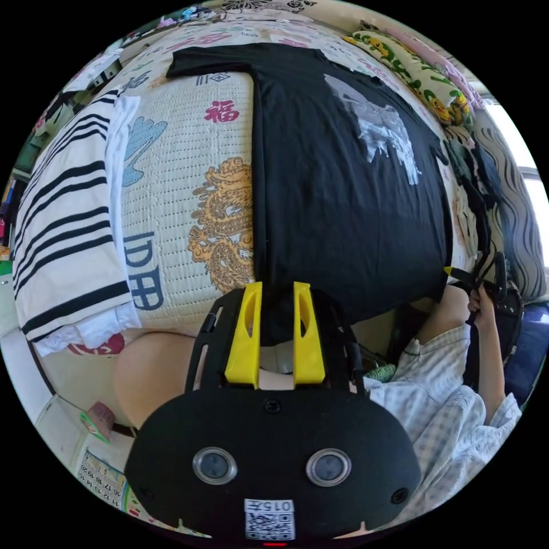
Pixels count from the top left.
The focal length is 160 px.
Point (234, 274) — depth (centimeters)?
16.5

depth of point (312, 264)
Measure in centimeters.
18.9

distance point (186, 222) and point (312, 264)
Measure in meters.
0.149

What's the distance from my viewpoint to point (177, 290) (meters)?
0.151

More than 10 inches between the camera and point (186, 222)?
No.

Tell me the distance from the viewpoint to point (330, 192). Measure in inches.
7.2

